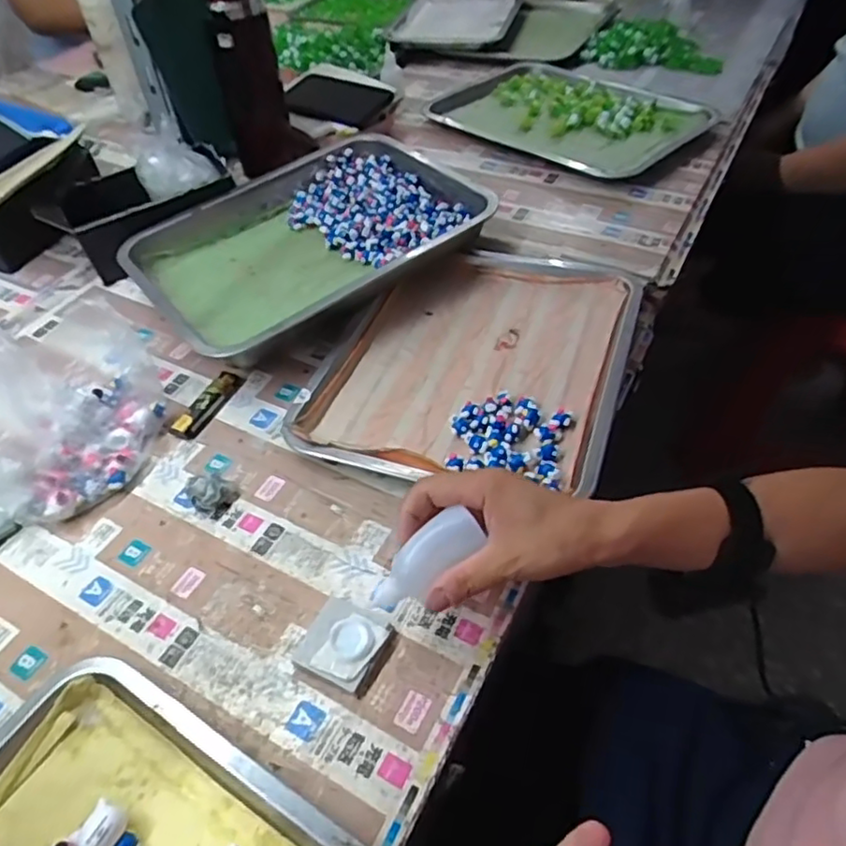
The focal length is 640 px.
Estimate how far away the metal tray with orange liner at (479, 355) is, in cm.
59.3
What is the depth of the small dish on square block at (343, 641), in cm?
41.9
